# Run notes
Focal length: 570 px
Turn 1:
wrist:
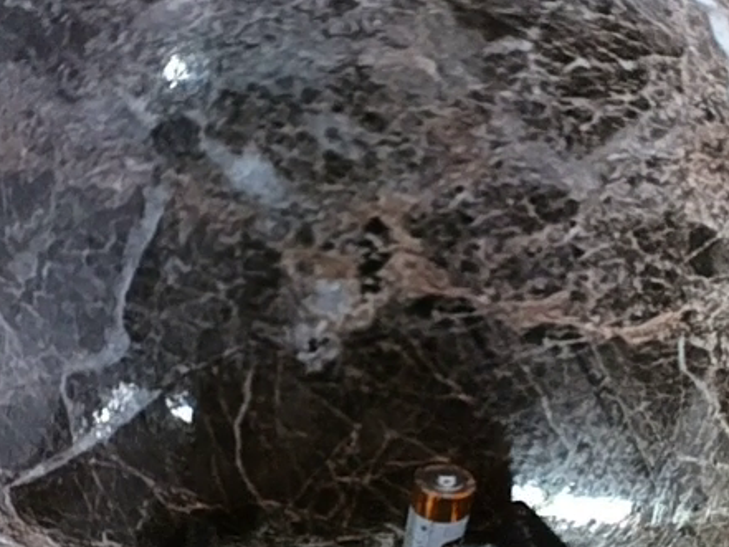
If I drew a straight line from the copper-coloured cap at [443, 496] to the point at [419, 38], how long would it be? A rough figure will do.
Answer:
7 centimetres
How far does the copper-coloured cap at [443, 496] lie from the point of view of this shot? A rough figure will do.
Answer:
9 centimetres
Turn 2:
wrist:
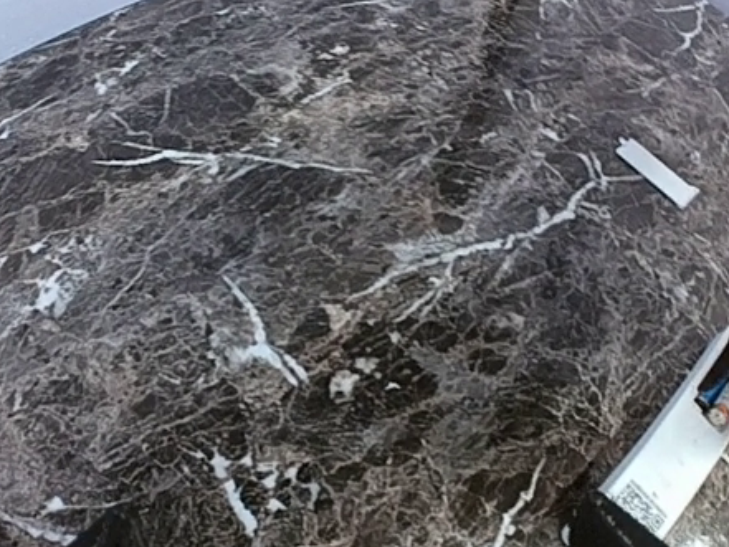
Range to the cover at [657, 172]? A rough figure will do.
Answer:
35 centimetres
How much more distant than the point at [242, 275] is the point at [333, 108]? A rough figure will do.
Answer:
7 centimetres
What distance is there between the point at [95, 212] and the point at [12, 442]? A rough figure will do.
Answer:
14 centimetres
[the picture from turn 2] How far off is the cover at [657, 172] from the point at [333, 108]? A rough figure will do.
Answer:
23 centimetres
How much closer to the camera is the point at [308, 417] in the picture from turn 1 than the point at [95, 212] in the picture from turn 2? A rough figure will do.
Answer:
21 centimetres
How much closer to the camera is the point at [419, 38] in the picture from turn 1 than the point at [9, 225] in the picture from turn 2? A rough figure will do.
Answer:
21 centimetres
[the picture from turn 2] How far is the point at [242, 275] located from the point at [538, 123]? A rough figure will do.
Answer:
22 centimetres
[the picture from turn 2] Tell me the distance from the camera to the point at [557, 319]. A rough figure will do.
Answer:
28 centimetres
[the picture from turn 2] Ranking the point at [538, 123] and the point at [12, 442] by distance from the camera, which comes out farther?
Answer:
the point at [538, 123]
